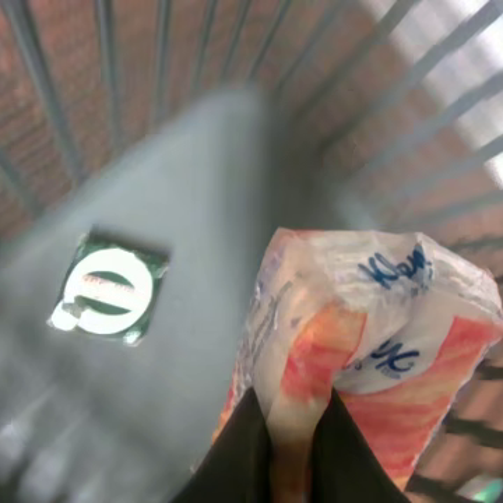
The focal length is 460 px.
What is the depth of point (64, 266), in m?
0.334
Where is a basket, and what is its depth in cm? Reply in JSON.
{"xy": [408, 113], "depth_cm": 32.4}
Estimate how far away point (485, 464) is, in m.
0.227
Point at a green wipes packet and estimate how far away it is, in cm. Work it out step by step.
Location: (116, 271)
Edge pixels: (94, 334), (124, 246)
Size in the image = sqrt((124 - 94)^2 + (334 - 246)^2) = 93 px
True size ≈ 6.5 cm
Distance from the camera = focal length * true size / size in the image = 460 * 6.5 / 93 = 32.2 cm
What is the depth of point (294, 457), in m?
0.083
